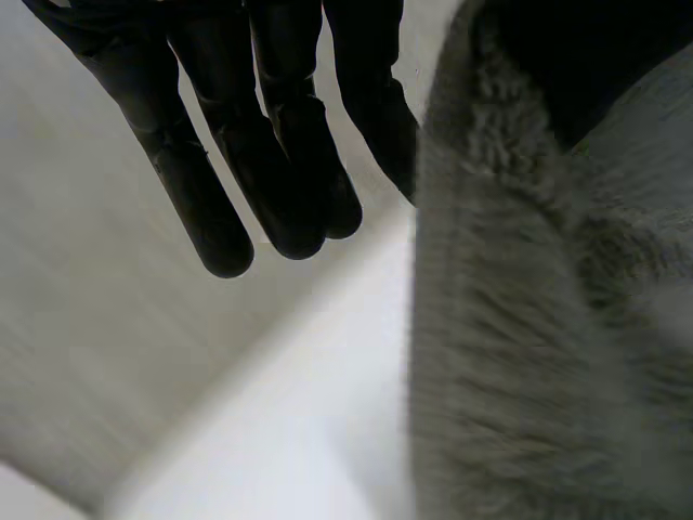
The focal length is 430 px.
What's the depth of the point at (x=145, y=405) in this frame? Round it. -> roughly 0.59 m
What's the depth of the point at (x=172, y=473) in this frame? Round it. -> roughly 0.47 m
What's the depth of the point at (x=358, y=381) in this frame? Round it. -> roughly 0.37 m
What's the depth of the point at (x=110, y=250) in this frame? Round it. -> roughly 0.55 m
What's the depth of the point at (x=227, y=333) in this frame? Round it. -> roughly 0.62 m
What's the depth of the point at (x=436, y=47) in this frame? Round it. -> roughly 0.68 m
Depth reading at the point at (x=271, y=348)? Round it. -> roughly 0.56 m
